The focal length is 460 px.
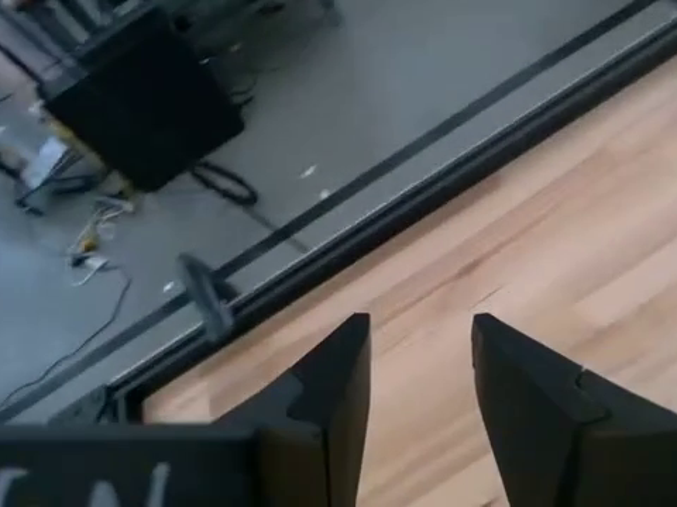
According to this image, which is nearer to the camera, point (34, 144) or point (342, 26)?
point (342, 26)

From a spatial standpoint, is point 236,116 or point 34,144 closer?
point 236,116

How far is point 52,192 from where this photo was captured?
9.003ft

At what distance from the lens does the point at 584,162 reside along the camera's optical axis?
1.102ft

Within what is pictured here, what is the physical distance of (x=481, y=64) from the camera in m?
1.779

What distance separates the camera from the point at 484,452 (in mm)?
259

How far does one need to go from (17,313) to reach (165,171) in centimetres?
93.8

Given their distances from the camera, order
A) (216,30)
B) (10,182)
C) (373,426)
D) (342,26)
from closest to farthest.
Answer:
1. (373,426)
2. (342,26)
3. (216,30)
4. (10,182)

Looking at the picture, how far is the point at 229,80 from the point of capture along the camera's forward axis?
2.590m

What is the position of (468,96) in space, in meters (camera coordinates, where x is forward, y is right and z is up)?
(1.711, 0.501, 0.602)

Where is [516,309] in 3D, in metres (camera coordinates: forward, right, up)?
(0.297, 0.120, -0.038)

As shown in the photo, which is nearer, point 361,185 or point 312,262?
point 312,262

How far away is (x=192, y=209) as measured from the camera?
2.078 m

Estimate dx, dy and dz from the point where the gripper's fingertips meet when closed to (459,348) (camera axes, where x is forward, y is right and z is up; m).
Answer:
(0.192, 0.061, -0.044)

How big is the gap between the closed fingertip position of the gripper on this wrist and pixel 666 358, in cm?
21.6

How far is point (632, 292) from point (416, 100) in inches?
66.49

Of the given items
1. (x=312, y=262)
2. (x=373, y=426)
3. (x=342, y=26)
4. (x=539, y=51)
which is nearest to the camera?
(x=373, y=426)

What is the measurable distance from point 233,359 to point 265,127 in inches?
76.33

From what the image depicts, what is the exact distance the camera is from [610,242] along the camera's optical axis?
11.51 inches

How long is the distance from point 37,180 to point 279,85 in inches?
57.57

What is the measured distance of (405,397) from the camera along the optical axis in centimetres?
29.9

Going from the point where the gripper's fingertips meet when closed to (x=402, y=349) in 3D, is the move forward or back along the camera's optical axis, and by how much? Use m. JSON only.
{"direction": "forward", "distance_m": 0.211}

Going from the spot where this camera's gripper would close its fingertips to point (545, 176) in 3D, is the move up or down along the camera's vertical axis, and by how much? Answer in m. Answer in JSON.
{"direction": "up", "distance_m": 0.080}

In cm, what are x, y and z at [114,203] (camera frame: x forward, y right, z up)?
(239.5, -111.2, 25.0)

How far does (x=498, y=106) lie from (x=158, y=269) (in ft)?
4.885

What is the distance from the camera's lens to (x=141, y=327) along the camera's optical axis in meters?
1.804

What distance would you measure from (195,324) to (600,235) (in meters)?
0.335
